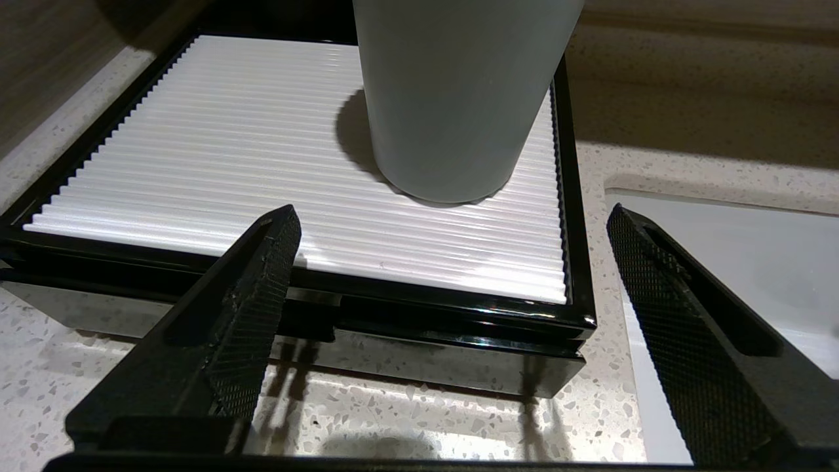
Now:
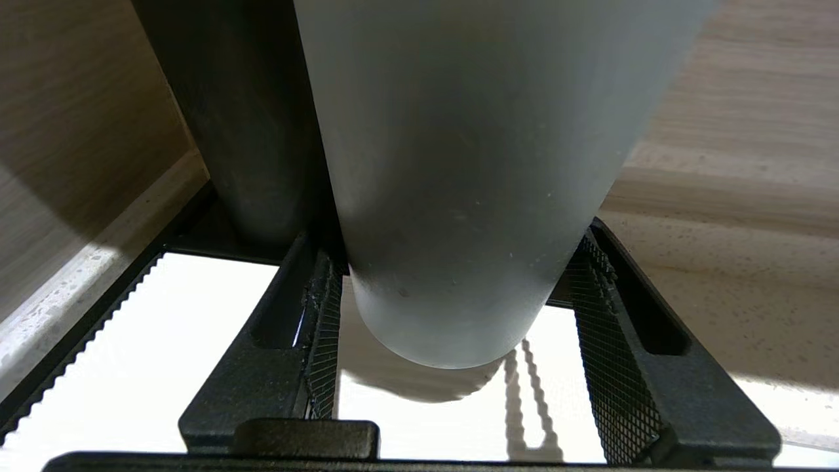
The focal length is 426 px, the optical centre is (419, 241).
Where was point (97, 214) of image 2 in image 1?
[130, 20]
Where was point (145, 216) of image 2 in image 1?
[171, 29]
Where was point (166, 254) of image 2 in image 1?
[200, 36]
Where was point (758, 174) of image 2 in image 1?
out of view
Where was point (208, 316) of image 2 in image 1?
[243, 70]
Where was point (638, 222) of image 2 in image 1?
[604, 35]
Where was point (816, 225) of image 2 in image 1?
[759, 32]
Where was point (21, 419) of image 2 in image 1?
[119, 122]
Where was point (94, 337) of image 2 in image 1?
[157, 82]
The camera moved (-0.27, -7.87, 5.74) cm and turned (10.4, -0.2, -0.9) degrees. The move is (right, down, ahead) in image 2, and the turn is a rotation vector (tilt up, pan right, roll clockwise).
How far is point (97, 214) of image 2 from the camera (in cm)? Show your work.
In image 1: (130, 20)
Lens distortion: small
Without the rotation = (130, 20) rotated by (-10.4, 0.2, 0.9) degrees = (156, 107)
Shift in y = 107 - 214 = -107 px
Pixels from centre = 107 - 241 = -134 px
Depth = (focal length × move down - pixels from centre × move ahead) / shift = (426 × (-7.87) - (-134) × 5.74) / (-107) = (-3352.62 - (-769.16)) / (-107) = -2583.46 / (-107) = 24.1 cm
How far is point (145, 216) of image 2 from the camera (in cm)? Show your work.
In image 1: (171, 29)
Lens distortion: small
Without the rotation = (171, 29) rotated by (-10.4, 0.2, 0.9) degrees = (193, 115)
Shift in y = 115 - 216 = -101 px
Pixels from centre = 115 - 241 = -126 px
Depth = (focal length × move down - pixels from centre × move ahead) / shift = (426 × (-7.87) - (-126) × 5.74) / (-101) = (-3352.62 - (-723.24)) / (-101) = -2629.38 / (-101) = 26.0 cm
